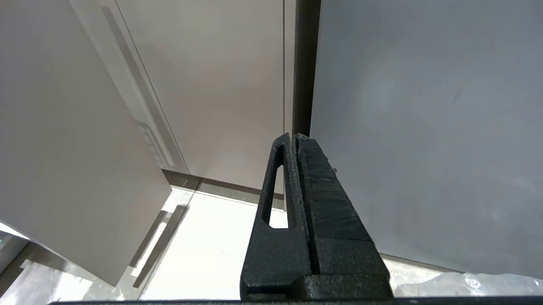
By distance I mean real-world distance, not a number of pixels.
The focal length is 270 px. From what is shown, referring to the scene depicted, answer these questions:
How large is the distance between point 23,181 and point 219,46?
0.400m

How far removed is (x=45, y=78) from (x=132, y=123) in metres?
0.228

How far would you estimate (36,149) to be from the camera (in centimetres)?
45.2

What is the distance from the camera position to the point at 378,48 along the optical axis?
0.351m

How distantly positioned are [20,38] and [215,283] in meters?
0.683

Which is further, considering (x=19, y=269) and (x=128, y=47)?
(x=19, y=269)

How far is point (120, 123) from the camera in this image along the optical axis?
61.7 centimetres

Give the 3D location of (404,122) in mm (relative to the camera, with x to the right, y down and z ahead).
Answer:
(206, -51, 422)

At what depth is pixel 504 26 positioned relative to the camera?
0.950 ft

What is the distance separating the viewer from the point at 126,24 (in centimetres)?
52.0

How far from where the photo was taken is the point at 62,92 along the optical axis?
18.47 inches

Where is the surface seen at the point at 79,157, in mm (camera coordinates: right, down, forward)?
(-376, 3, 534)

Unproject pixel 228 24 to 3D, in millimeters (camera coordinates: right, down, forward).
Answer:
(-74, -225, 467)

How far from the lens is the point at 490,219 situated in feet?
1.706

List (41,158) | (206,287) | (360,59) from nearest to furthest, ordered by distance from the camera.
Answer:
1. (360,59)
2. (41,158)
3. (206,287)

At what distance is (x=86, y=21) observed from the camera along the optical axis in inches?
21.22

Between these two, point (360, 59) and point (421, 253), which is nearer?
point (360, 59)

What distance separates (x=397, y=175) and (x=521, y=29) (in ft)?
0.935

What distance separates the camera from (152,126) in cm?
74.7

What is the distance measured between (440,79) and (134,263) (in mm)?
902

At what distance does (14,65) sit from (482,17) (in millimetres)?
608

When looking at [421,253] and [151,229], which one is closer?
[421,253]

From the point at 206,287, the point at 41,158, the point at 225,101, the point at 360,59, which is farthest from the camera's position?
the point at 206,287
